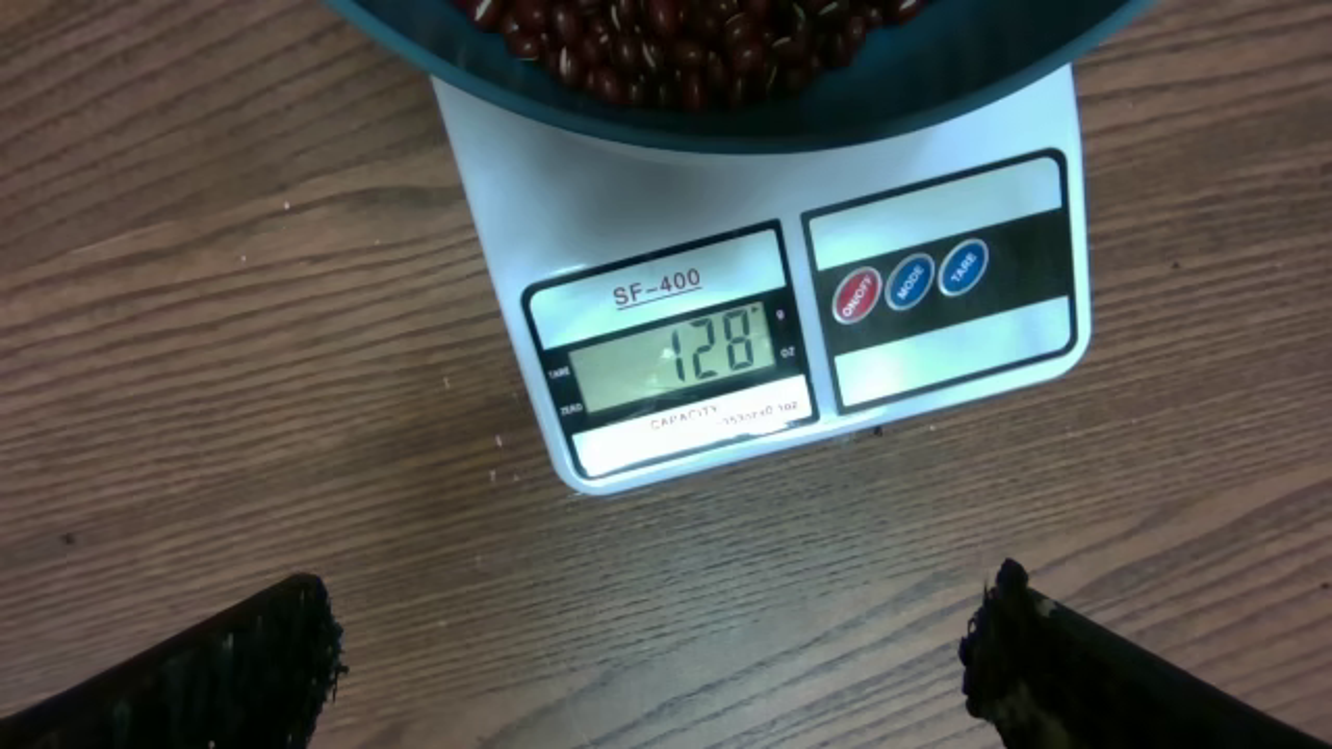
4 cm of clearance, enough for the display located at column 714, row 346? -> yep
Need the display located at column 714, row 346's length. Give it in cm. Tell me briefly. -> Roughly 5.2 cm.
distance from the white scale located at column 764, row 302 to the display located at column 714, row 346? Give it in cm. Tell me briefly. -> 1.7 cm or so.
